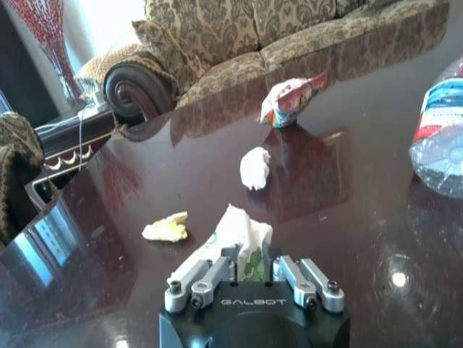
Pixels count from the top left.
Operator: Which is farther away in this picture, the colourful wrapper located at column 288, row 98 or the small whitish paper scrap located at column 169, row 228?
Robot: Comparing the colourful wrapper located at column 288, row 98 with the small whitish paper scrap located at column 169, row 228, the object at greater depth is the colourful wrapper.
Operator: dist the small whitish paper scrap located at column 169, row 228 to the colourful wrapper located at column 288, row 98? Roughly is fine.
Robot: The 3D distance between the small whitish paper scrap located at column 169, row 228 and the colourful wrapper located at column 288, row 98 comes to 24 centimetres.
